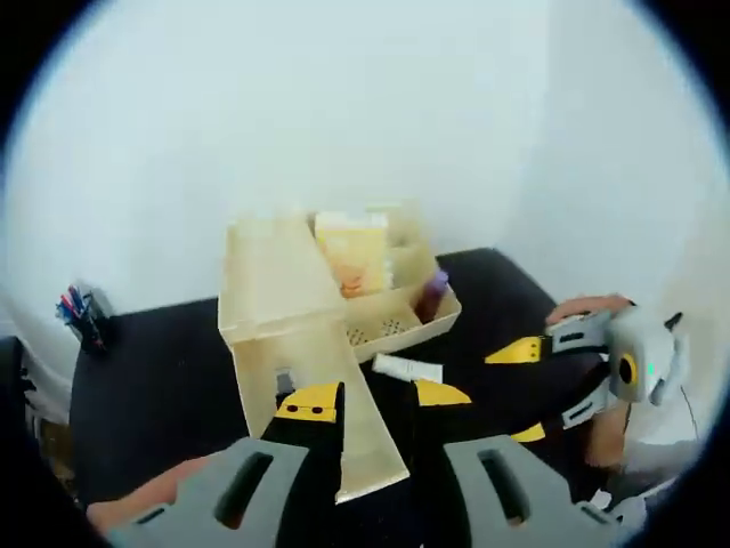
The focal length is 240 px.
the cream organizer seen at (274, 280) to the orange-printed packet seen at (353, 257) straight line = 15 centimetres
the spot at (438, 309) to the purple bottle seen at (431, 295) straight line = 4 centimetres
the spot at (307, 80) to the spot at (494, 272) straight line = 63 centimetres
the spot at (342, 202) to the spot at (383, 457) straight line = 39 centimetres
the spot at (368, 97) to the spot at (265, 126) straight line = 17 centimetres
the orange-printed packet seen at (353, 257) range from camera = 38 centimetres
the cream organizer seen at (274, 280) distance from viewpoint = 26 centimetres
